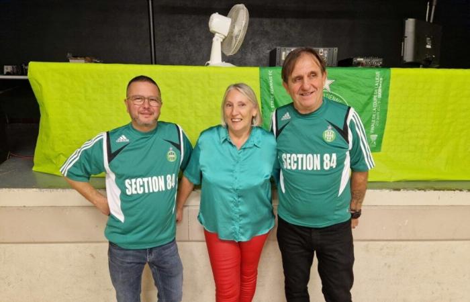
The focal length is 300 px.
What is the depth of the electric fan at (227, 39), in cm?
189.4
